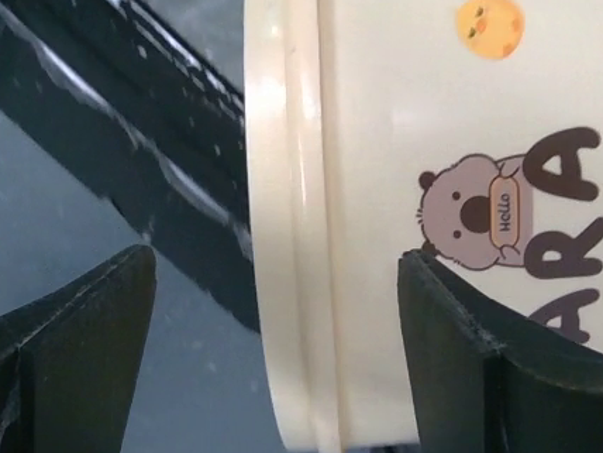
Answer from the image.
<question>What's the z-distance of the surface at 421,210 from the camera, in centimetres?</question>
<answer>16.0</answer>
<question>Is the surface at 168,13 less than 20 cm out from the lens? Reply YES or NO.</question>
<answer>NO</answer>
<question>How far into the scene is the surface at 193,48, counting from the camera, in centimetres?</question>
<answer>37.9</answer>
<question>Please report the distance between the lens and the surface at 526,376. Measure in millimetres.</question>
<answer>69</answer>
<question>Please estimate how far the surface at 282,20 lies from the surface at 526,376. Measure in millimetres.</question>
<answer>118</answer>
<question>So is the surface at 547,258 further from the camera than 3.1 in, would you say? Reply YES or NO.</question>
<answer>YES</answer>
